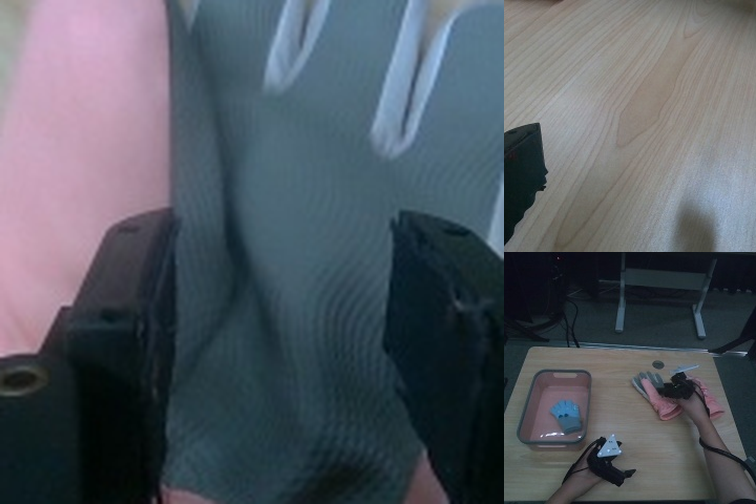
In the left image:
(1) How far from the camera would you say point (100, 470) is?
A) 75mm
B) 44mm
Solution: A) 75mm
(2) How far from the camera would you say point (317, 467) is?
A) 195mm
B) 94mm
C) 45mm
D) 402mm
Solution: B) 94mm
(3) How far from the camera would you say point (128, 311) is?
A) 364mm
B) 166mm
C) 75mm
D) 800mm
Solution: C) 75mm
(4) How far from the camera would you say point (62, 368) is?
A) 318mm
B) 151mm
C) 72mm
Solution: C) 72mm
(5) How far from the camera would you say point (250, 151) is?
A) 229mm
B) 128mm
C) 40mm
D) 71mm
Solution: B) 128mm
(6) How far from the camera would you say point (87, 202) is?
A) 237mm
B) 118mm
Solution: B) 118mm
